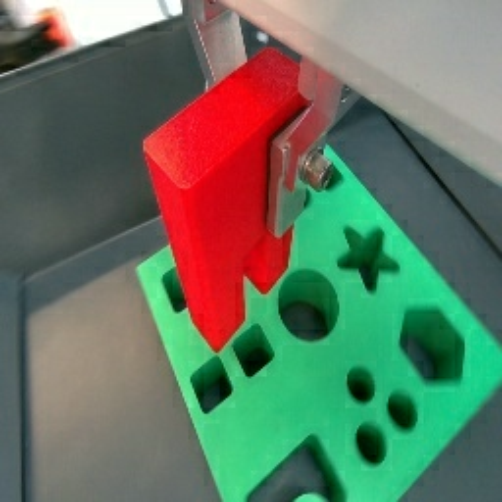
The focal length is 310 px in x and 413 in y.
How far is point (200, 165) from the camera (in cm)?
11.0
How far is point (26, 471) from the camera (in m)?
0.264
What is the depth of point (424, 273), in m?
0.274
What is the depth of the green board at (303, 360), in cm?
24.9
